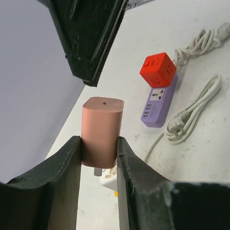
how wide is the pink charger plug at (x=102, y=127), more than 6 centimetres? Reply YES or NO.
NO
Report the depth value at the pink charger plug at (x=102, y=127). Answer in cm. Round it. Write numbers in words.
thirteen centimetres
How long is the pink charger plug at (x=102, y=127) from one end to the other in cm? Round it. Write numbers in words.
five centimetres
